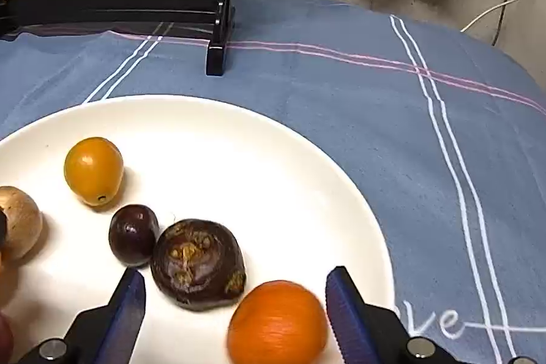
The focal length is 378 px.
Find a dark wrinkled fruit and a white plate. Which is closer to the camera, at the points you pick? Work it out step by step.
Dark wrinkled fruit: pixel (197, 263), depth ≈ 16.7 cm
White plate: pixel (242, 135), depth ≈ 24.3 cm
Comparison: 16.7 < 24.3
Closer: dark wrinkled fruit
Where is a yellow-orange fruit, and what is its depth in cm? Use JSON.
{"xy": [93, 170], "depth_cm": 20.2}
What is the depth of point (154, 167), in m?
0.241
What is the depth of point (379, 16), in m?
0.471
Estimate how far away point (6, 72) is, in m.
0.343
